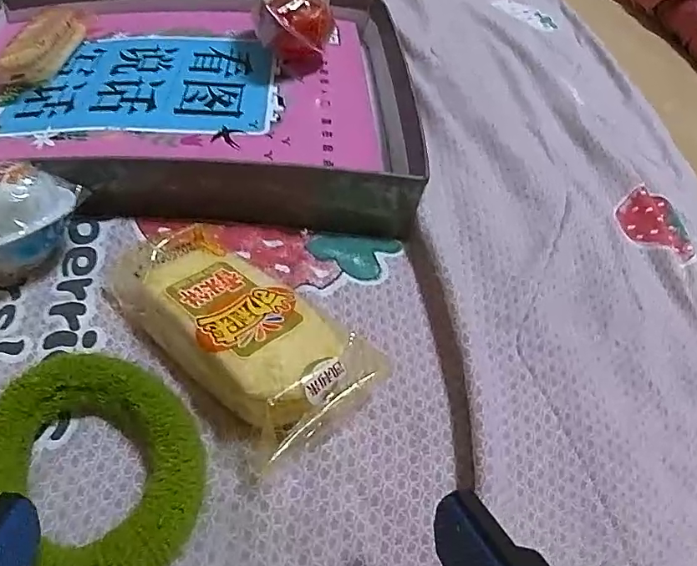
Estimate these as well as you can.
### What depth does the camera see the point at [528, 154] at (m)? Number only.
0.296

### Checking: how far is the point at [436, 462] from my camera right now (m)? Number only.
0.165

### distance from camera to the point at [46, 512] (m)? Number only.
0.127

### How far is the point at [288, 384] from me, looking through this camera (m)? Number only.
0.144

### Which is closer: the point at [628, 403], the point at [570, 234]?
point at [628, 403]

